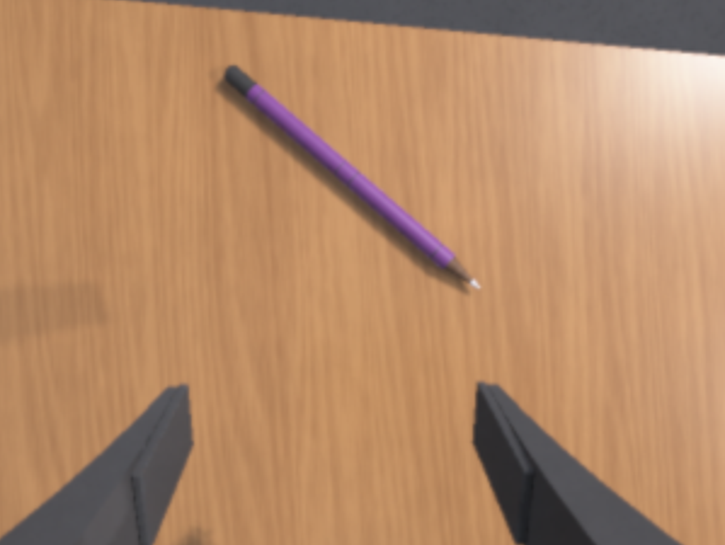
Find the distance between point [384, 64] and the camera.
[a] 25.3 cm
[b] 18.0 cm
a
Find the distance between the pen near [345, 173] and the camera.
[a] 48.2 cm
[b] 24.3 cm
b
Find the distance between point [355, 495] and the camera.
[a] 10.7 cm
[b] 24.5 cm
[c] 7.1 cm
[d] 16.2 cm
b
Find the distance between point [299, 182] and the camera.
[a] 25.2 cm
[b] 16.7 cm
a
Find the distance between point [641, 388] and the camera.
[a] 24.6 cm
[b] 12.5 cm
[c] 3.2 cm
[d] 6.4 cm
a
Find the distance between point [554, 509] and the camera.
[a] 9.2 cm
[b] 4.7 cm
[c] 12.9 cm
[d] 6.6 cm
a
